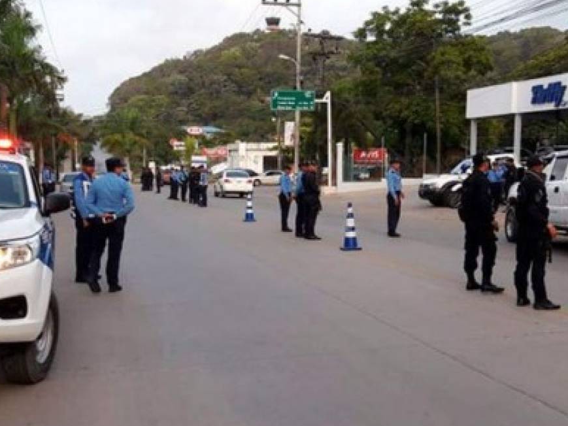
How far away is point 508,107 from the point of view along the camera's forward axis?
115 feet

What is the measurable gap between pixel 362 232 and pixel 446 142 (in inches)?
1418

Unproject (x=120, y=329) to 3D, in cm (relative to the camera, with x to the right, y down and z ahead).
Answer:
(-169, 120, 851)

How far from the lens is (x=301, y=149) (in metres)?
66.7

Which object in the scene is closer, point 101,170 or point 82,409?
point 82,409

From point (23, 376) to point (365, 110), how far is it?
174ft

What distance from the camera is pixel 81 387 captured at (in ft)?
20.9

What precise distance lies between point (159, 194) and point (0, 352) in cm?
4344

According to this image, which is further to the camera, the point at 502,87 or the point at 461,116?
the point at 461,116

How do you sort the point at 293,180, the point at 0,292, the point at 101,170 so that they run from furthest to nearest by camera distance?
the point at 293,180, the point at 101,170, the point at 0,292

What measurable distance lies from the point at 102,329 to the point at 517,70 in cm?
5689

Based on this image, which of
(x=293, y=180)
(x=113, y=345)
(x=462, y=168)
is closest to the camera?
(x=113, y=345)

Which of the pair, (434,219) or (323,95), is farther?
(323,95)

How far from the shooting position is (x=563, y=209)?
15.9 meters

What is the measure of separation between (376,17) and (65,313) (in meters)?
50.5

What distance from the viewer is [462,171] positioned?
106 ft

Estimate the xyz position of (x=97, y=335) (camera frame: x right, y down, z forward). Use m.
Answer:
(-1.87, 1.22, 8.22)

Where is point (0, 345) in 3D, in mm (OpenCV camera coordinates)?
(-2045, 955, 5910)

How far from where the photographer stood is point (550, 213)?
16.6 meters

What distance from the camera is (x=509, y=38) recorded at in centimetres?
7044

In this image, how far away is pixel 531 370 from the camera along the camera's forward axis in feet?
22.5

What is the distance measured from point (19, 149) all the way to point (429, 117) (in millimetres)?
46935

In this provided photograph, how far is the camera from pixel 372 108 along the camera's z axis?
58294 mm
